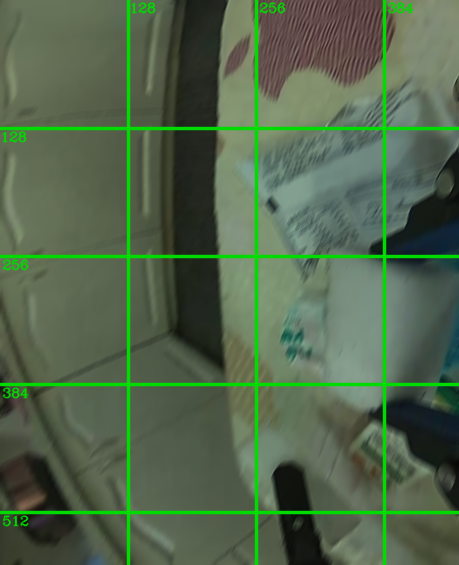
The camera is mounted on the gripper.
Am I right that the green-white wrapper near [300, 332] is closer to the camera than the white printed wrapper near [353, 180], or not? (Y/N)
N
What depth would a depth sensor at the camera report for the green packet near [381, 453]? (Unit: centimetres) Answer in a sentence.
It's about 18.3 cm away.
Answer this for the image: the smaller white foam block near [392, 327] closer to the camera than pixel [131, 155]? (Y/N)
Y
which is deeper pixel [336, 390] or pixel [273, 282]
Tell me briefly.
pixel [273, 282]
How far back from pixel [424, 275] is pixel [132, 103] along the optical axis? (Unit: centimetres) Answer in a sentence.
My estimate is 96.8 cm.
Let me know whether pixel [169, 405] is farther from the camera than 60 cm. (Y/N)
Y
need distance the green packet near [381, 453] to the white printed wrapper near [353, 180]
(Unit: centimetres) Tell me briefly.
About 16.5 cm apart.
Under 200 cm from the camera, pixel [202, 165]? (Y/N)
Y
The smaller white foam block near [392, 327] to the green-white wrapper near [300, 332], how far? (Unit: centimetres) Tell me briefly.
About 10.4 cm, straight-line.
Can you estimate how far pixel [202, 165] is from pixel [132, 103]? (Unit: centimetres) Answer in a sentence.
My estimate is 35.3 cm.
